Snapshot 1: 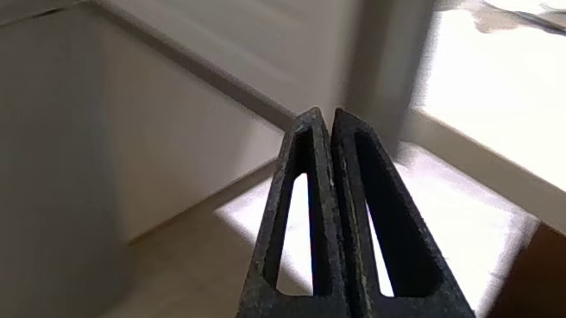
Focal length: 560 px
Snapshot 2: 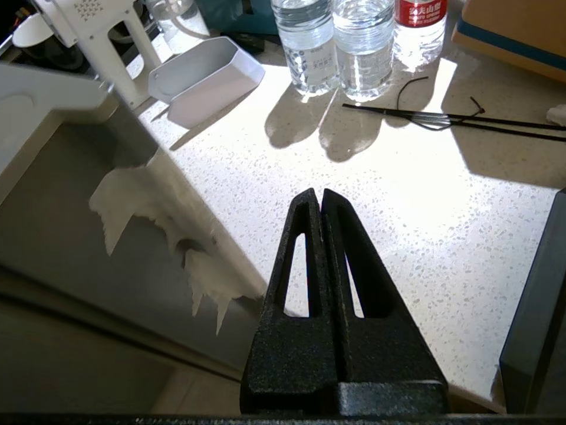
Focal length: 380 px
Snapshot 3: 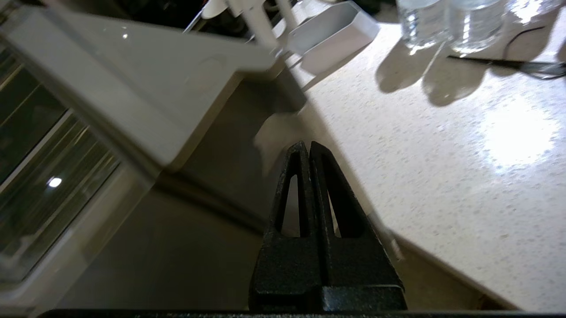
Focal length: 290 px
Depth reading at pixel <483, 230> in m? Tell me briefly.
0.318 m, roughly.

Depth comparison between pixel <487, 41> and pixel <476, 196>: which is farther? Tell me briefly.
Pixel <487, 41>, I'd say.

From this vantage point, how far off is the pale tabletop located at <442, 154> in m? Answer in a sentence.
The camera is 0.375 m from the pale tabletop located at <442, 154>.

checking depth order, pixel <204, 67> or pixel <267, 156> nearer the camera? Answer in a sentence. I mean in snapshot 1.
I'd say pixel <204, 67>.

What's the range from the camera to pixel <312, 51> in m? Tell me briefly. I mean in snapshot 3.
0.514 m from the camera.

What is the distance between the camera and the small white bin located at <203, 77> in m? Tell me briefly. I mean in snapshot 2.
0.560 m or so.

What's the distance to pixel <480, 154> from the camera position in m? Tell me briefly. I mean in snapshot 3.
Depth: 0.354 m.

